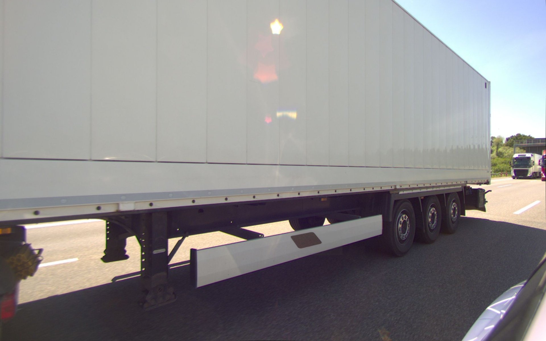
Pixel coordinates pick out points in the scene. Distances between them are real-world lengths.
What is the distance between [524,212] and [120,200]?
11996mm

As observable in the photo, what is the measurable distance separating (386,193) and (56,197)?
4.30 m

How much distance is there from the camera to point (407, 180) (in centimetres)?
468

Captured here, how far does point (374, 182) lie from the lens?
3.96 metres

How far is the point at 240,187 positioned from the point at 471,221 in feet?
25.8

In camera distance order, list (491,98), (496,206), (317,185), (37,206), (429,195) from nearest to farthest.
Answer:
(37,206)
(317,185)
(429,195)
(491,98)
(496,206)

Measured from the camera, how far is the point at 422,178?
5046 mm

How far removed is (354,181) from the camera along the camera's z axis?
353 centimetres

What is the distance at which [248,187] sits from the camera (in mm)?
2574

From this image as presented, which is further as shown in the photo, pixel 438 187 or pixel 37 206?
pixel 438 187

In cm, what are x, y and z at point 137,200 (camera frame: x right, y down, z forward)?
(-88, 21, 187)

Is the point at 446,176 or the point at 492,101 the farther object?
the point at 492,101

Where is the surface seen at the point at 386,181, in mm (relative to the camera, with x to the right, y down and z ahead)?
(1728, 199, 4171)

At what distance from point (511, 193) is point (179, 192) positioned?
2002 centimetres

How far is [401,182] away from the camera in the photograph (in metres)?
4.61

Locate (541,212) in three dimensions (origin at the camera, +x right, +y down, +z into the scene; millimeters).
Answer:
(8992, 1428, 9345)

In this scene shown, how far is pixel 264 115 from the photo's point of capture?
108 inches

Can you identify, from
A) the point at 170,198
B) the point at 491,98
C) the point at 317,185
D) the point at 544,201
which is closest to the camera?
the point at 170,198

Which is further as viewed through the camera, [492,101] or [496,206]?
[496,206]

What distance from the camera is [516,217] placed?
27.3 ft

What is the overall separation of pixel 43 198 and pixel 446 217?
722 centimetres

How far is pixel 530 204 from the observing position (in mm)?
11080

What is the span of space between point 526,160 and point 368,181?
188 ft
